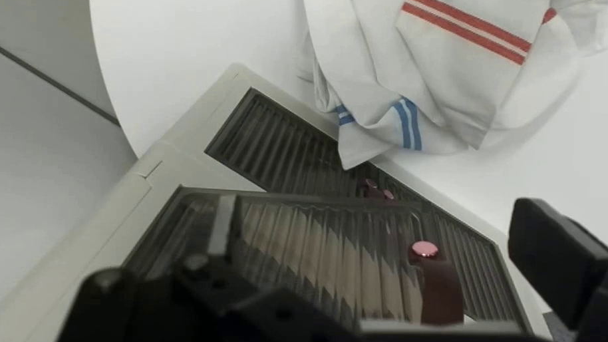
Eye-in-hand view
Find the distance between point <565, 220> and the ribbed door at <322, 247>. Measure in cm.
29.1 centimeters
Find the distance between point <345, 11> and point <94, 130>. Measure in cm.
58.1 centimeters
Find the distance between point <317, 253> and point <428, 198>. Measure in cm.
29.7 centimeters
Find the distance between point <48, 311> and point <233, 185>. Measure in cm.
20.3 centimeters
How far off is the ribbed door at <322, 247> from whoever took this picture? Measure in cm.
42.5 centimeters or so.
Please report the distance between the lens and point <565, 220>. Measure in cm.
I'd estimate 14.5 centimeters.
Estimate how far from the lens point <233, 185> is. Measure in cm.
About 43.1 centimeters from the camera.
